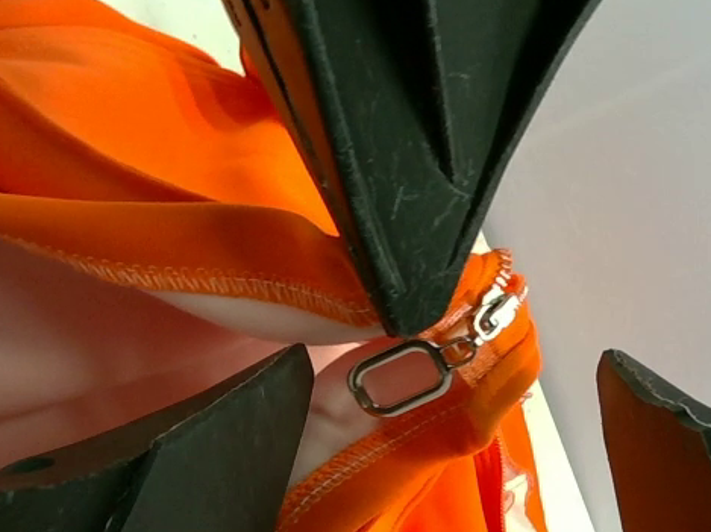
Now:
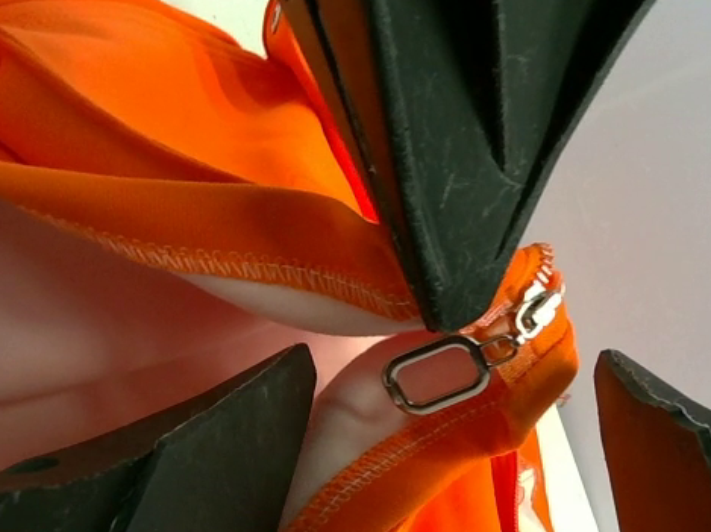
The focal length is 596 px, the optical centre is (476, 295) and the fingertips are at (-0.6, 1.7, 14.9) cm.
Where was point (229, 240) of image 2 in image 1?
[196, 257]
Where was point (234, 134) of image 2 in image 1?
[209, 153]
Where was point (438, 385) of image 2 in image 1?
[403, 388]
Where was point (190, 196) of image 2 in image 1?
[156, 216]
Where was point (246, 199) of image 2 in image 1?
[211, 217]
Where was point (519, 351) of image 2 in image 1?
[478, 353]
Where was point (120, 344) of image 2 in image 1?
[103, 362]
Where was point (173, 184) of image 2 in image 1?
[140, 205]
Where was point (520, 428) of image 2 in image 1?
[485, 428]
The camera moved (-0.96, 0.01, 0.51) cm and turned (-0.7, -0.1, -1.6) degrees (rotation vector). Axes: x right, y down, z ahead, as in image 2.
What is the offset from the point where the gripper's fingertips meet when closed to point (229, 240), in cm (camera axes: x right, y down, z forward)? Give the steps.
Same point in image 1: (196, 257)
Lens distortion: small
With the camera's turn undone = (196, 257) rotated by (0.7, 0.1, 1.6) degrees = (198, 242)
Parallax in x = 198 - 229 = -31 px
Pixels from centre = 198 - 476 = -278 px
Depth = (focal length × move right - pixels from centre × move ahead) / parallax = (596 × (-0.96) - (-278) × 0.51) / (-31) = (-572.16 - (-141.78)) / (-31) = -430.38 / (-31) = 13.9 cm
Right of the camera = (x - centre x) × depth / focal length = (229 - 476) × 13.9 / 596 = -5.8 cm
Down from the camera = (y - centre y) × depth / focal length = (240 - 295) × 13.9 / 596 = -1.3 cm
From the fingertips = (right, down, depth) - fingertips = (-5.8, -1.3, 13.9) - (-0.6, 1.7, 14.9) = (-5.2, -3.0, -1.0) cm
Between the fingers? no
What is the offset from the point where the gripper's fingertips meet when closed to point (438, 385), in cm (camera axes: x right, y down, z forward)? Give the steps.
Same point in image 1: (403, 388)
Lens distortion: small
With the camera's turn undone = (403, 388) rotated by (0.7, 0.1, 1.6) degrees = (402, 378)
Parallax in x = 402 - 438 = -36 px
Pixels from centre = 402 - 476 = -74 px
Depth = (focal length × move right - pixels from centre × move ahead) / parallax = (596 × (-0.96) - (-74) × 0.51) / (-36) = (-572.16 - (-37.74)) / (-36) = -534.42 / (-36) = 14.8 cm
Right of the camera = (x - centre x) × depth / focal length = (438 - 476) × 14.8 / 596 = -0.9 cm
Down from the camera = (y - centre y) × depth / focal length = (385 - 295) × 14.8 / 596 = 2.2 cm
From the fingertips = (right, down, depth) - fingertips = (-0.9, 2.2, 14.8) - (-0.6, 1.7, 14.9) = (-0.3, 0.5, -0.1) cm
Between the fingers? yes
